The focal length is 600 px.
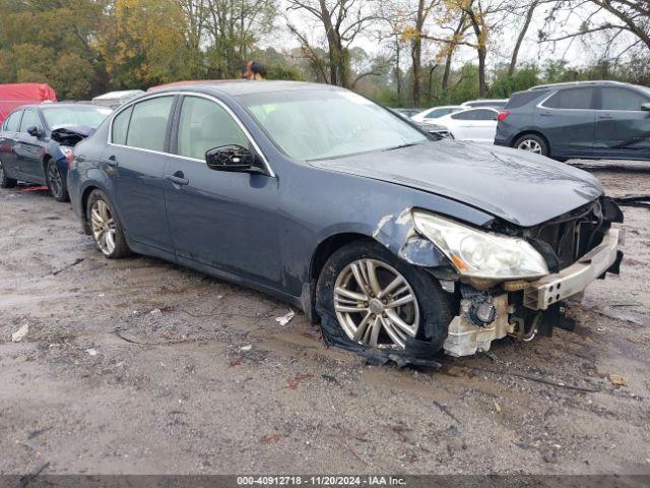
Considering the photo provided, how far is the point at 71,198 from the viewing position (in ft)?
20.7

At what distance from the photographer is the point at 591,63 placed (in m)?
25.8

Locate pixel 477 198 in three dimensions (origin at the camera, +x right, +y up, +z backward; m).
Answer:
(0.80, 0.24, -3.16)

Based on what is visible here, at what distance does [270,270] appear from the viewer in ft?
13.0

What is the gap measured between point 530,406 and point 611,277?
2400 mm

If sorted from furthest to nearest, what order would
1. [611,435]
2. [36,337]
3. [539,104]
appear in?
1. [539,104]
2. [36,337]
3. [611,435]

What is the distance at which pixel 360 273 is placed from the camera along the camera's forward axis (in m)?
3.44

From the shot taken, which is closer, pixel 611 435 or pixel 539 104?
pixel 611 435

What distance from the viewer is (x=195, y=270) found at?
5223mm

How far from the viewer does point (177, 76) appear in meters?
35.1

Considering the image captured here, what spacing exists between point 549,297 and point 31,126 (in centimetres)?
940

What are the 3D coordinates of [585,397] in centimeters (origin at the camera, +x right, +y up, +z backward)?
(134, -79, -309)

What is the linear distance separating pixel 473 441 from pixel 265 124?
8.05 ft

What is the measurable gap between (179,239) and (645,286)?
3.67 metres

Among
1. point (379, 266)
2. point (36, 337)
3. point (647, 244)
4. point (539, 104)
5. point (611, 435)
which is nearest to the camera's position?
point (611, 435)

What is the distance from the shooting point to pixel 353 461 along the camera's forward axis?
8.59 feet

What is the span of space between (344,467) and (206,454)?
2.05 ft

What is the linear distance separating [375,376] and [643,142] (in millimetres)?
9736

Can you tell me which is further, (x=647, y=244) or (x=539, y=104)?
(x=539, y=104)

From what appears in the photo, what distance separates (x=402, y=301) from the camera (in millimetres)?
3279

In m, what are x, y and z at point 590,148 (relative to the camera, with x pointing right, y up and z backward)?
(5.10, 1.82, -11.54)

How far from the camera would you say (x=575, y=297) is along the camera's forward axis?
375 centimetres
